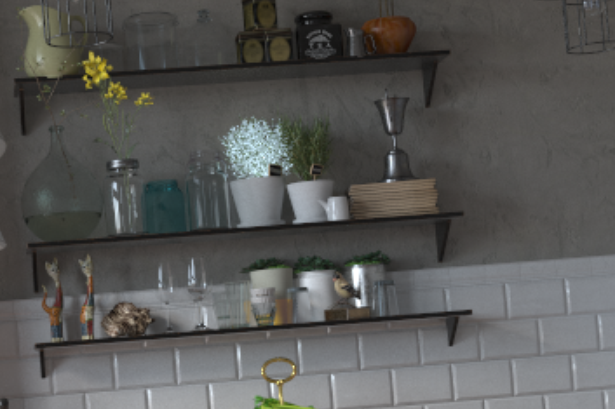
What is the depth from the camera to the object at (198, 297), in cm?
461.1
